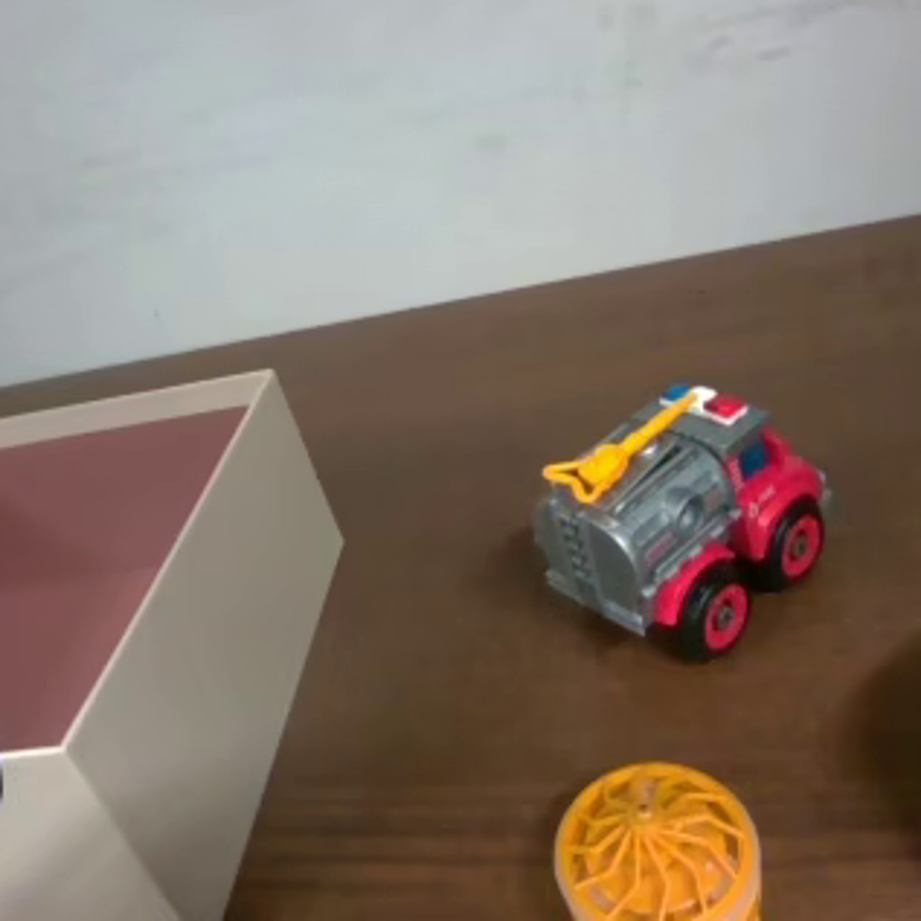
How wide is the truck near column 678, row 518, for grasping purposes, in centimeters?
9 cm.
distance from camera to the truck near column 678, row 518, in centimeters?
30 cm.
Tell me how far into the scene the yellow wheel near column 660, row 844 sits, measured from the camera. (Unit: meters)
0.24 m.
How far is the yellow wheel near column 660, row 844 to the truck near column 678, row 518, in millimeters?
96 mm.
